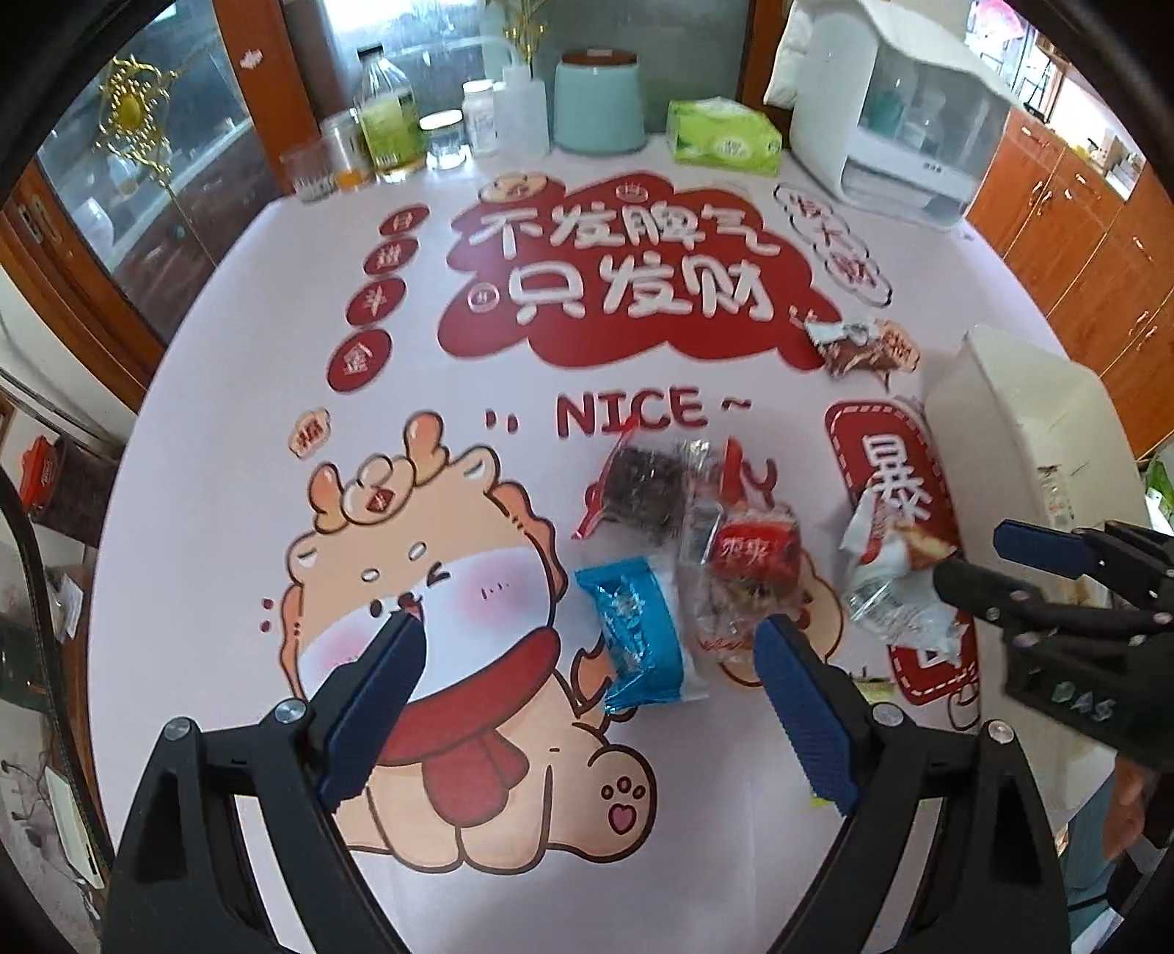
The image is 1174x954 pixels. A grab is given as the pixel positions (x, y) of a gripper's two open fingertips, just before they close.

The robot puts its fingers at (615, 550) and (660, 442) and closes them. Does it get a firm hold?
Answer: Yes

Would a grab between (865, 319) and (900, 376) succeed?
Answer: No

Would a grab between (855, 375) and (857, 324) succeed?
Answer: No

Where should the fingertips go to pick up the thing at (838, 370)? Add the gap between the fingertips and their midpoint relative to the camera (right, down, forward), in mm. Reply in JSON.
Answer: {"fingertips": [[834, 320], [873, 379]], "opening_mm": 60, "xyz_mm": [205, -113, 284]}

